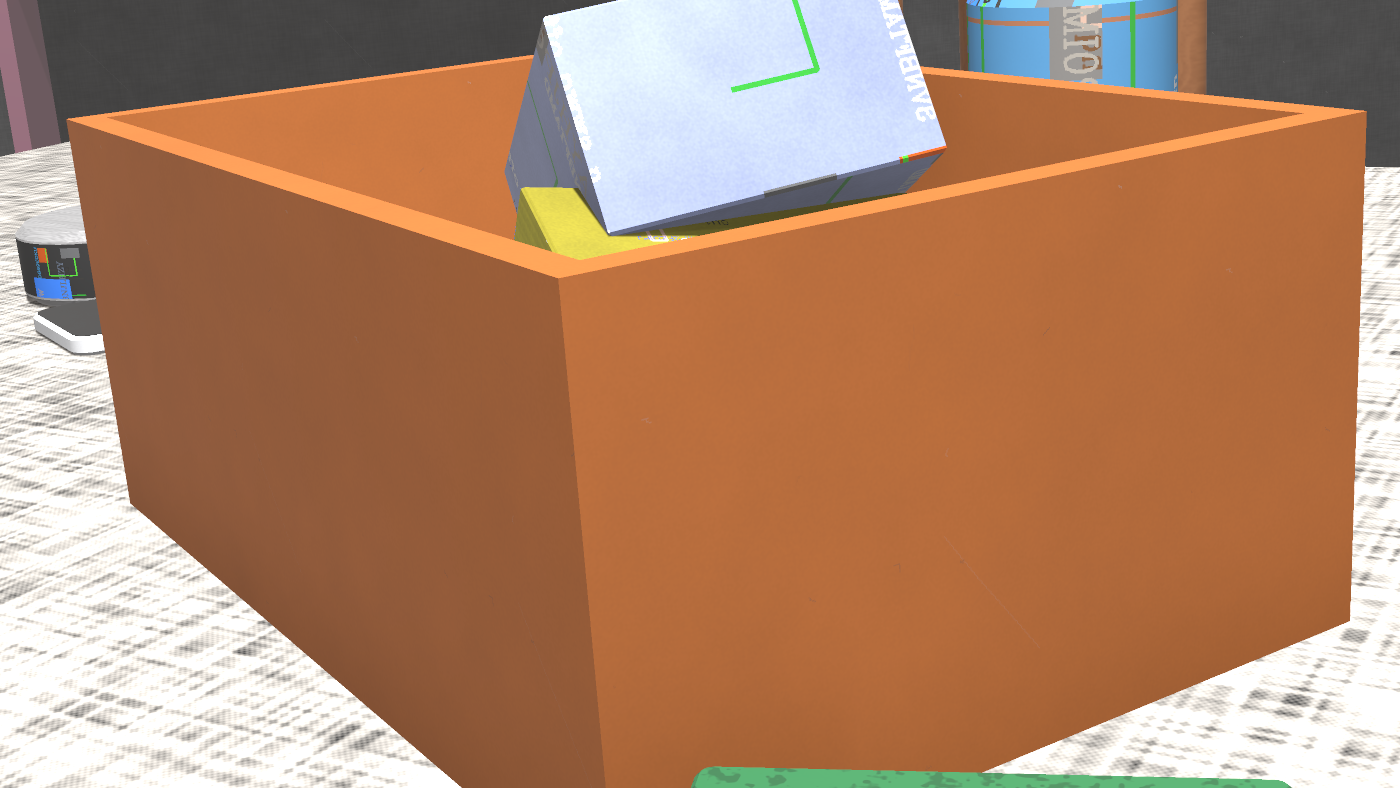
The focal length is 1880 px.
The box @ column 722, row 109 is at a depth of 42.6 centimeters.
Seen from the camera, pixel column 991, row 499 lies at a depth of 37.0 centimeters.
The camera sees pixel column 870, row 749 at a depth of 36.6 centimeters.
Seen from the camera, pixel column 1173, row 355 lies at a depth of 39.0 centimeters.
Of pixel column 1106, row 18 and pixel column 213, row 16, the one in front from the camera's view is pixel column 1106, row 18.
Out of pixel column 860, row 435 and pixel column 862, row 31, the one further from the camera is pixel column 862, row 31.
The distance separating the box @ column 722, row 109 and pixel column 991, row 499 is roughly 11.5 centimeters.
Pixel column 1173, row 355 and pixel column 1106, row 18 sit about 37.9 centimeters from each other.
